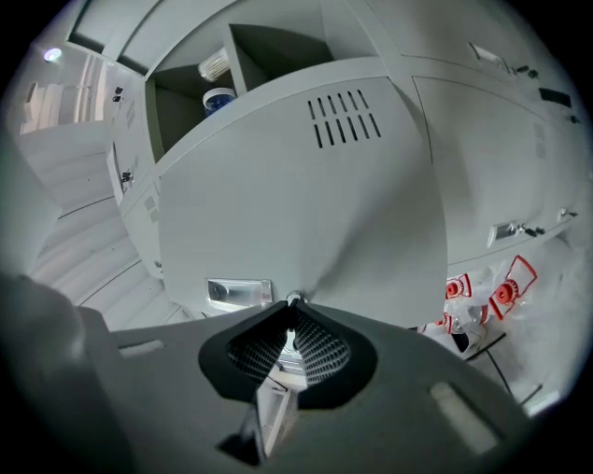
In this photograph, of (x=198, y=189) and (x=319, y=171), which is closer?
(x=319, y=171)

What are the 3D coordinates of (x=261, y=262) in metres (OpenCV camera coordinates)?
(-0.037, 0.027, 0.143)

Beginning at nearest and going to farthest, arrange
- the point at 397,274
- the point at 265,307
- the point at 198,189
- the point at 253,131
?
1. the point at 265,307
2. the point at 397,274
3. the point at 253,131
4. the point at 198,189

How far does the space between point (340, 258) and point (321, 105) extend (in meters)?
0.16

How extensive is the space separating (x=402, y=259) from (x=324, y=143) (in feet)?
0.44

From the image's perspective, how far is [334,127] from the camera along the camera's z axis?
11.6 cm

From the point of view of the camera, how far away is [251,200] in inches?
5.59

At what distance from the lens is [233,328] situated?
0.06 meters

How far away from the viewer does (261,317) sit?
0.08 m

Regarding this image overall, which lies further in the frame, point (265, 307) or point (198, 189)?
point (198, 189)

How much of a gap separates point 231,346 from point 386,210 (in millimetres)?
149

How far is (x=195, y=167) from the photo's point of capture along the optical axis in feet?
0.53

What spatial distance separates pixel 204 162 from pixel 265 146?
0.303 feet

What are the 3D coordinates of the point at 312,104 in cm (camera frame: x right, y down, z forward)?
(1.8, -14.5, 11.8)

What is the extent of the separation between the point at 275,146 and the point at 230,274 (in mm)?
152

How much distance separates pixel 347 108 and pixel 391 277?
0.580ft

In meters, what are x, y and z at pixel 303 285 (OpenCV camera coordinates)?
(0.007, 0.048, 0.135)

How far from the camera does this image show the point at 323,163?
12.2 centimetres

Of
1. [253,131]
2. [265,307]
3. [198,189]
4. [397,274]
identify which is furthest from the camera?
[198,189]

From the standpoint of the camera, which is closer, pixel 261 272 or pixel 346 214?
pixel 346 214

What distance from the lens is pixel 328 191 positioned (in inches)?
4.84

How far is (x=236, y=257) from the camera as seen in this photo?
15.0 centimetres

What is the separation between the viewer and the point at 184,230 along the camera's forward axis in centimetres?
18.1
